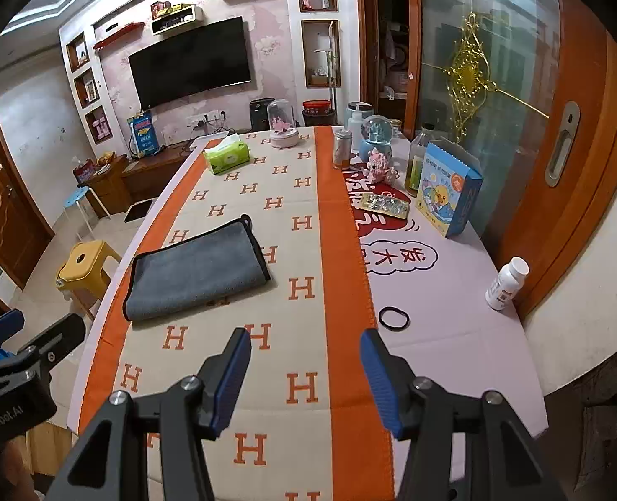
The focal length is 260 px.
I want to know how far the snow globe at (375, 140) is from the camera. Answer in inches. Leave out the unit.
27.4

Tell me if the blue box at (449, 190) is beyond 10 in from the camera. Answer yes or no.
yes

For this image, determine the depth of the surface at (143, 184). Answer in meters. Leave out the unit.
2.053

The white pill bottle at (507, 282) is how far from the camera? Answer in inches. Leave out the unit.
13.0

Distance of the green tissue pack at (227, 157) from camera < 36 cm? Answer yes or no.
no

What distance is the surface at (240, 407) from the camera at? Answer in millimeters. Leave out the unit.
301

